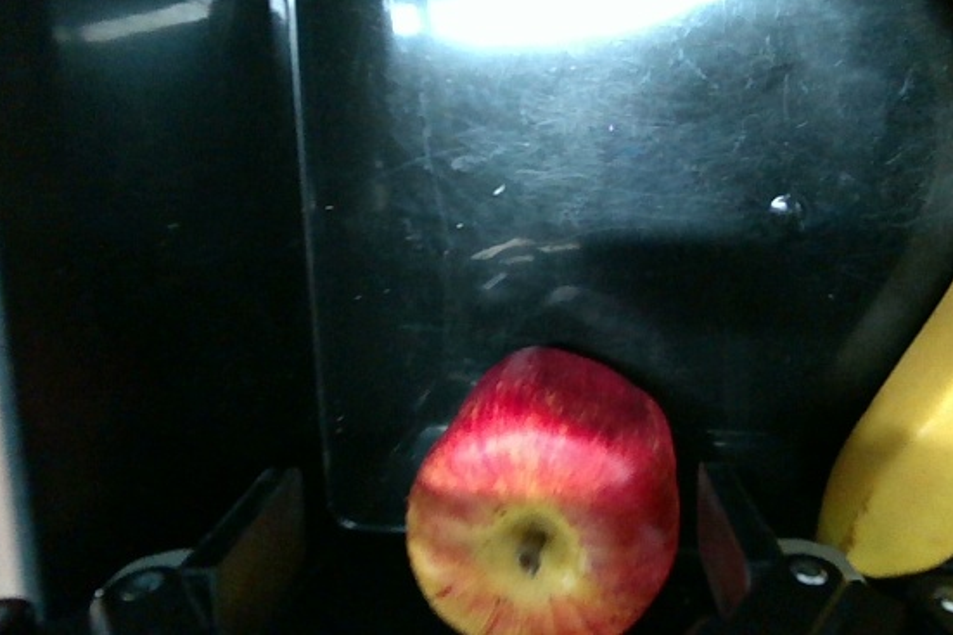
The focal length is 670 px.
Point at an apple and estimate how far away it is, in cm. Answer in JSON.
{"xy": [543, 493], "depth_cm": 14.9}
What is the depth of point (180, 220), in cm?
16.1
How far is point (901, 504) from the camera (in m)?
0.170
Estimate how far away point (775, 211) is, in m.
0.192
